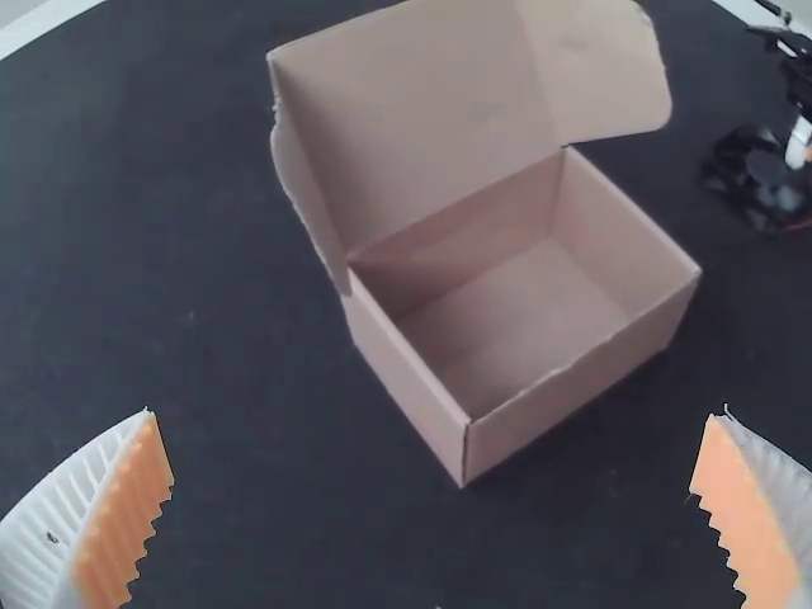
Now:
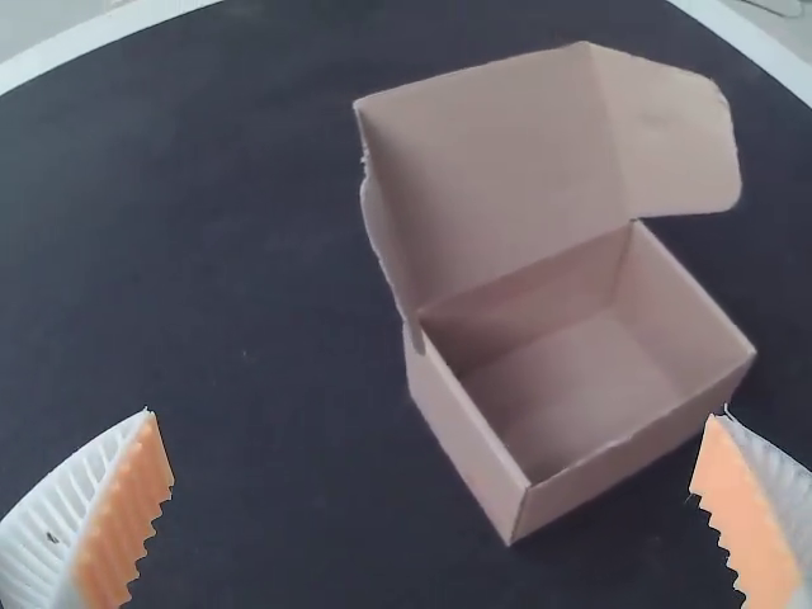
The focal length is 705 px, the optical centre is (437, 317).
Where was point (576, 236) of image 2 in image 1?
[505, 167]
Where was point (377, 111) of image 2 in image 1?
[291, 60]
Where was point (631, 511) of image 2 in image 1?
[586, 443]
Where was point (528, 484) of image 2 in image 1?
[468, 420]
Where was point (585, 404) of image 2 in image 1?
[530, 336]
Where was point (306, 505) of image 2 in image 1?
[257, 462]
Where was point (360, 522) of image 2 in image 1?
[312, 474]
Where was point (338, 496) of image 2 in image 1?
[288, 450]
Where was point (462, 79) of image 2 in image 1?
[373, 21]
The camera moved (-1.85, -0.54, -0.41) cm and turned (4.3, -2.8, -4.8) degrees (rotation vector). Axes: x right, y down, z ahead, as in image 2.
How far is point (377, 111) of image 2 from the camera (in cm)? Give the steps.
In image 1: (291, 60)
Lens distortion: too large to triangulate
Depth by eye ≈ 35.1 cm
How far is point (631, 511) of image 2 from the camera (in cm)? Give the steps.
In image 1: (586, 443)
Lens distortion: too large to triangulate
Depth by eye ≈ 41.9 cm
